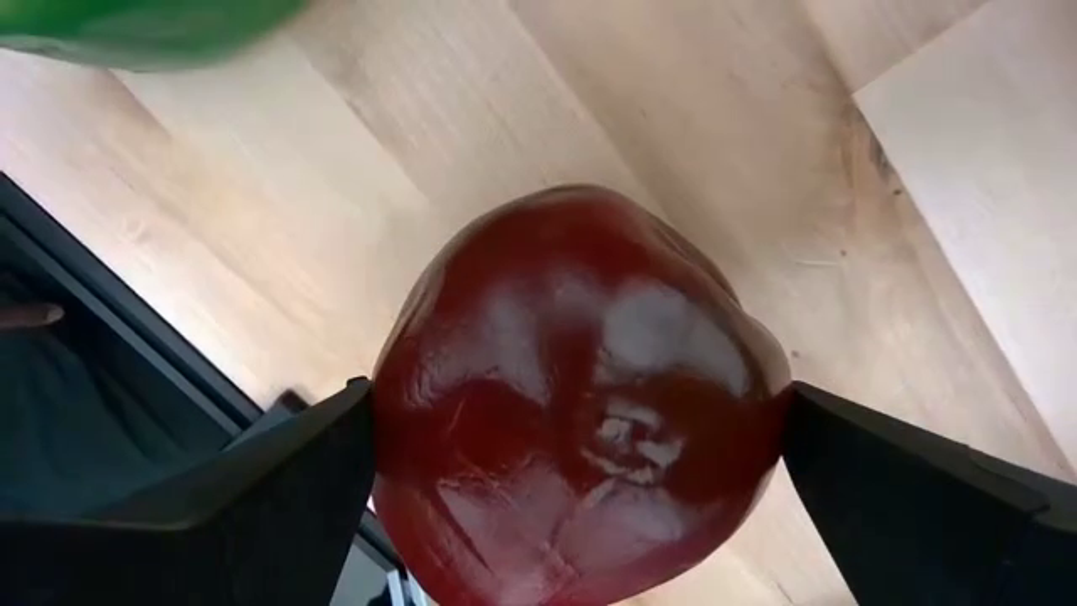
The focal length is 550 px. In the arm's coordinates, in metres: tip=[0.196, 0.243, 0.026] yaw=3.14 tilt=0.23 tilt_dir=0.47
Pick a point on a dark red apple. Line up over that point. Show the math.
Dark red apple: pixel (579, 404)
Going straight down, the gripper lands at: (589, 397)
Gap right in the image ~ 0.001 m
Gap up in the image ~ 0.016 m
Image right, in the arm's axes = (cos(yaw), sin(yaw)) = (cos(3.14), sin(3.14)) = (-1.000, 0.002)
Image up, in the arm's axes = (-sin(yaw), cos(yaw)) = (-0.002, -1.000)
Move = gap right * image right + gap up * image up = 0.001 * (-1.000, 0.002) + 0.016 * (-0.002, -1.000) = (-0.001, -0.016) m
Goal = tip + move = (0.196, 0.243) + (-0.001, -0.016) = (0.195, 0.227) m
Length of the move = sqrt((-0.001)**2 + (-0.016)**2) = 0.016 m
Lined up before the move (within 0.02 m)? 0.016 < 0.02, so yes
